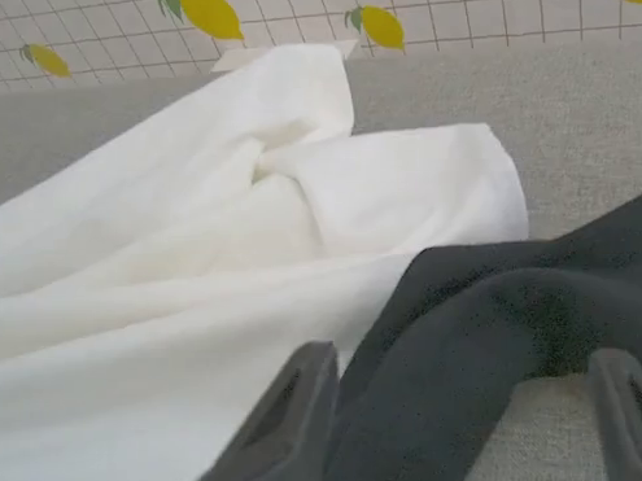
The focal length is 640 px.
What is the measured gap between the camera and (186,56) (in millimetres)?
1076

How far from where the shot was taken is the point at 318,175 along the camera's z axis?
9.19 inches

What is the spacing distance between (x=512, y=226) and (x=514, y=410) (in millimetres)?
57

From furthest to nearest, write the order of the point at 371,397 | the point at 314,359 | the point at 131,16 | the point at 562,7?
the point at 131,16 → the point at 562,7 → the point at 371,397 → the point at 314,359

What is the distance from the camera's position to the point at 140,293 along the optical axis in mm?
225

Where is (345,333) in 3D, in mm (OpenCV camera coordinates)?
(8, 28, 195)

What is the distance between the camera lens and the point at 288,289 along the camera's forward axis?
0.662 ft

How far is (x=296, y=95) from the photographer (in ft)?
0.869

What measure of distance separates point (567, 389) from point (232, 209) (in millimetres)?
130

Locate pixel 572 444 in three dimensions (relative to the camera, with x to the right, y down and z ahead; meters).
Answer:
(0.067, 0.055, 0.161)

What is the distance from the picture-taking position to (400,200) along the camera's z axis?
219 millimetres

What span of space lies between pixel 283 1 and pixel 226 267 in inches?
31.15

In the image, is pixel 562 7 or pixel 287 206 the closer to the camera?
pixel 287 206

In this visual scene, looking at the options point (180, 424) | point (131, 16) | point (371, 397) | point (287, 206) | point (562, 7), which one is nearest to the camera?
point (371, 397)

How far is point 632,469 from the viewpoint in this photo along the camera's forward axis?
7.6cm

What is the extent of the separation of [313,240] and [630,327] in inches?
4.52

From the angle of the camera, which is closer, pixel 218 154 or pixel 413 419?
pixel 413 419

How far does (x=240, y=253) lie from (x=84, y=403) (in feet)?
0.227

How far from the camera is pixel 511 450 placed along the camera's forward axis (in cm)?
16.6

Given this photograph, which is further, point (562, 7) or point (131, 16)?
point (131, 16)

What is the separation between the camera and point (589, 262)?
0.525 ft

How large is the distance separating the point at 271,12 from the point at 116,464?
2.812ft

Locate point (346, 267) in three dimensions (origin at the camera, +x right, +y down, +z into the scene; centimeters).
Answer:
(0.8, 0.8, 20.1)
